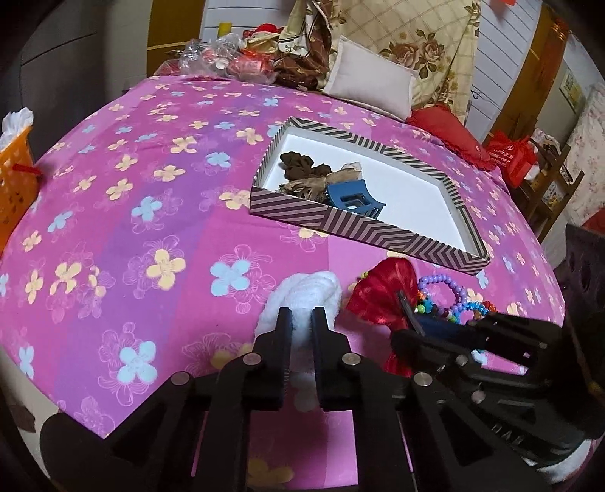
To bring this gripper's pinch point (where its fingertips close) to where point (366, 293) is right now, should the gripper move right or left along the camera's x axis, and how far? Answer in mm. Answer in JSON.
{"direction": "right", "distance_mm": 42}

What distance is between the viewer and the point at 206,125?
1.172 ft

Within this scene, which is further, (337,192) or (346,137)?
(346,137)

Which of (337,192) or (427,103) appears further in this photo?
(427,103)

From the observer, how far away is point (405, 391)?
0.07 meters

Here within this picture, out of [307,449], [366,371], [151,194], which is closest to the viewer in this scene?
[366,371]

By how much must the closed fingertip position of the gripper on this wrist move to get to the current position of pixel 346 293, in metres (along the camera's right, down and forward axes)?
(0.041, 0.002, 0.083)

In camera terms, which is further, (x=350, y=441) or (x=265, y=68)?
(x=265, y=68)

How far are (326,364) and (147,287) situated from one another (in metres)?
0.17

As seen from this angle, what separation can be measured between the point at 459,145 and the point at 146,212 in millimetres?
971

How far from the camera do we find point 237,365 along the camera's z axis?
0.07m

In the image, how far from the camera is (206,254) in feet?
0.67

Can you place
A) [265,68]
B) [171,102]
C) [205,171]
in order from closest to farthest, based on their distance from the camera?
1. [205,171]
2. [171,102]
3. [265,68]

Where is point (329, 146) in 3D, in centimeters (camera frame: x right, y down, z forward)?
(4.8, -19.2, 38.2)

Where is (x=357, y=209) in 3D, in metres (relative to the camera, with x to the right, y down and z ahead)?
(0.060, -0.050, 0.247)

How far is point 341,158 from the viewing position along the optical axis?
36.5cm

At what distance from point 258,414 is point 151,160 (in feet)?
1.12

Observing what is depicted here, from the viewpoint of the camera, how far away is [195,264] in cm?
19.5

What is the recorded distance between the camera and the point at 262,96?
1.698ft

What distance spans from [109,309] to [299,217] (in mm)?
208

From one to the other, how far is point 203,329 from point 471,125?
161.4 cm

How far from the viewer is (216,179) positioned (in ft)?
0.88

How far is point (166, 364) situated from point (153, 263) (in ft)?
0.31

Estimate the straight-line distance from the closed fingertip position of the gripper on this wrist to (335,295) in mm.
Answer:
35

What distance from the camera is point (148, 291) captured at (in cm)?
16.7

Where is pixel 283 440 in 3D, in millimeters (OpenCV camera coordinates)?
(-14, 132, 126)

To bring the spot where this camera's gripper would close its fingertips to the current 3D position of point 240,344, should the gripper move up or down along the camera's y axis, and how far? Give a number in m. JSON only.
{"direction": "down", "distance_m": 0.034}
